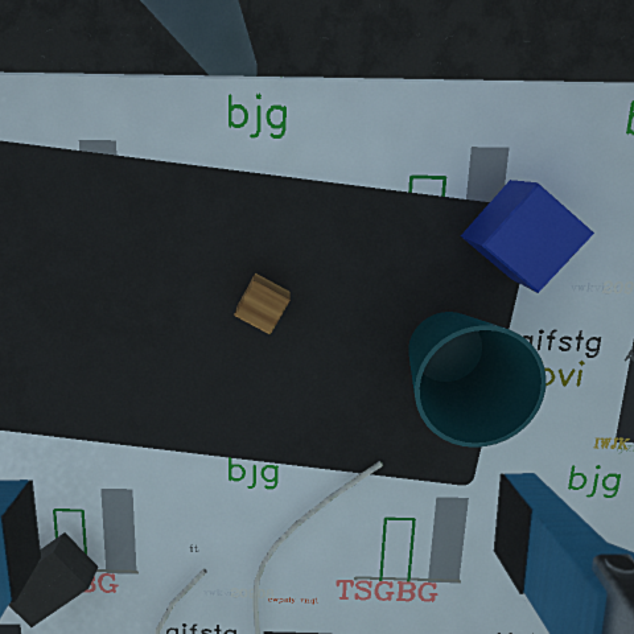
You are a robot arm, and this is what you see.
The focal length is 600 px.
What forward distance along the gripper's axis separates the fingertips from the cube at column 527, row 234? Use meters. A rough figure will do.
0.25 meters
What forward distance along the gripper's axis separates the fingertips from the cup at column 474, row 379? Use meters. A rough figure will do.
0.29 meters
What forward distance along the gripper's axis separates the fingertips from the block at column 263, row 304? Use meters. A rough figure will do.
0.28 meters
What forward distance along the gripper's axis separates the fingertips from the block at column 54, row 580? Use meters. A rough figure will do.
0.30 meters
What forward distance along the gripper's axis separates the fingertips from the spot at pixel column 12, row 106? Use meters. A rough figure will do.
0.31 meters
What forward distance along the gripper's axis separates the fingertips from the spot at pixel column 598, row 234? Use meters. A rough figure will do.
0.30 meters
